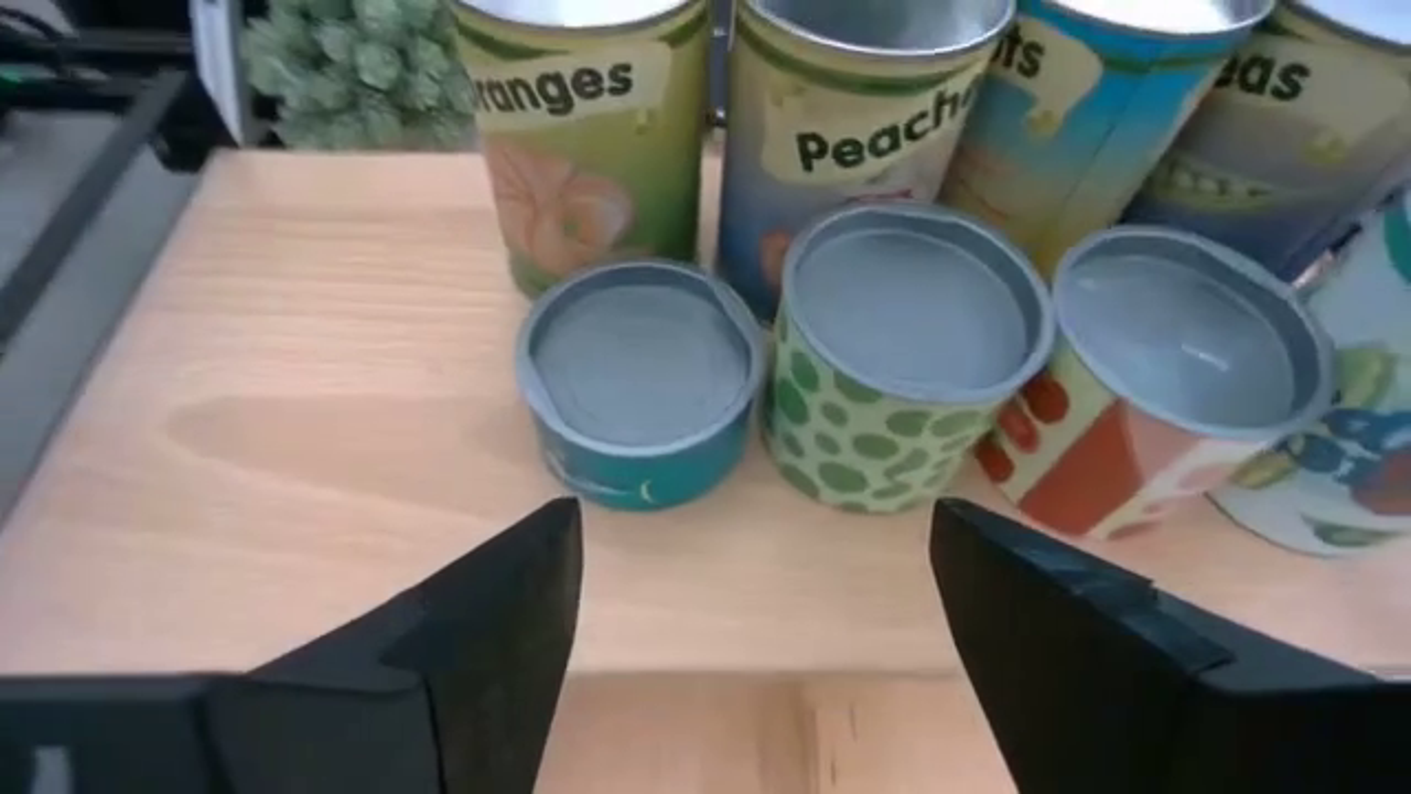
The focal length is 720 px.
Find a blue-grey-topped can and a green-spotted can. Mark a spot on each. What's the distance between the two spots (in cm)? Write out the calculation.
Blue-grey-topped can: pixel (640, 353), depth ≈ 19.4 cm
Green-spotted can: pixel (913, 329), depth ≈ 17.7 cm
Gap across the image ≈ 6.9 cm
Depth gap = 19.4 - 17.7 = 1.7 cm
Total distance = sqrt(gap across the image^2 + depth gap^2) = sqrt(6.9^2 + 1.7^2) = 7.1 cm
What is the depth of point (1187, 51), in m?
0.170
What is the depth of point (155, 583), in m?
0.185
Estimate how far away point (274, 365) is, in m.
0.225
